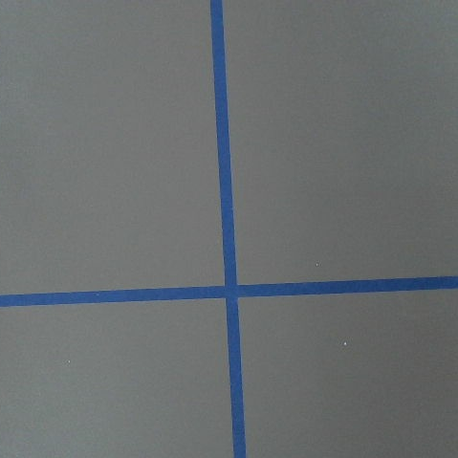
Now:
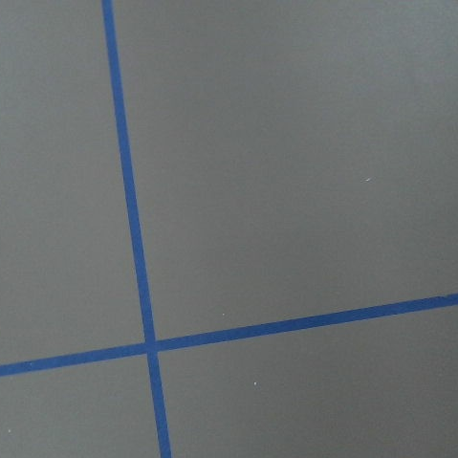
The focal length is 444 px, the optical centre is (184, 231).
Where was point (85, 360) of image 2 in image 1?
[157, 297]
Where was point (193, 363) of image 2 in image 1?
[277, 314]
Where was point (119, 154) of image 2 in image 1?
[217, 68]
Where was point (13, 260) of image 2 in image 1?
[86, 179]
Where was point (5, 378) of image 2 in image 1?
[68, 306]
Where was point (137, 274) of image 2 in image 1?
[223, 209]
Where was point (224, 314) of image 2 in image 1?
[318, 264]
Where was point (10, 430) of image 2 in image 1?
[69, 362]
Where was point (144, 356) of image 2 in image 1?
[223, 300]
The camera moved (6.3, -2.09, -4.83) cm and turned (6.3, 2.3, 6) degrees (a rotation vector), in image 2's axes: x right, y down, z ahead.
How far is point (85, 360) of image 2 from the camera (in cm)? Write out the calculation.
Match in image 1: (157, 297)
Lens distortion: small
Without the rotation = (157, 297) rotated by (-6.3, -2.3, -6) degrees = (148, 352)
Parallax in x = 148 − 85 = 63 px
Pixels from centre = 148 − 184 = -36 px
Depth = (focal length × move right − pixels from centre × move ahead) / parallax = (444 × 6.3 − (-36) × (-4.83)) / 63 = (2797.2 − 173.88) / 63 = 2623.32 / 63 = 41.6 cm
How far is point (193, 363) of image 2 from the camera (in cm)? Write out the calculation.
Match in image 1: (277, 314)
Lens distortion: small
Without the rotation = (277, 314) rotated by (-6.3, -2.3, -6) degrees = (272, 355)
Parallax in x = 272 − 193 = 79 px
Pixels from centre = 272 − 184 = 88 px
Depth = (focal length × move right − pixels from centre × move ahead) / parallax = (444 × 6.3 − 88 × (-4.83)) / 79 = (2797.2 − (-425.04)) / 79 = 3222.24 / 79 = 40.8 cm
